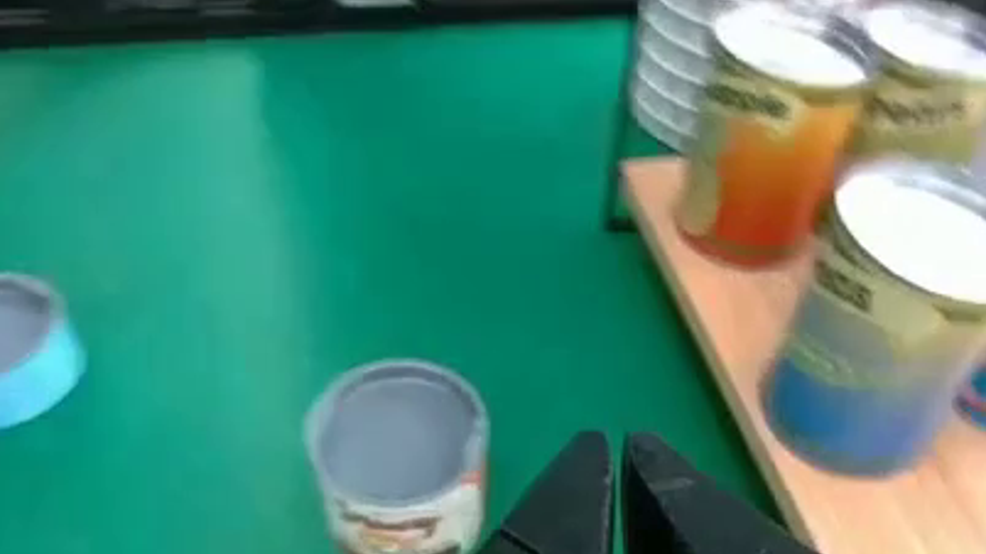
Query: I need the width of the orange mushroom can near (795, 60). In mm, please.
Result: 59 millimeters.
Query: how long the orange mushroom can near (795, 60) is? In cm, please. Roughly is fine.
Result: 11 centimeters.
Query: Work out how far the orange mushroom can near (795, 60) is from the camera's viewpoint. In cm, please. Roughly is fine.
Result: 32 centimeters.
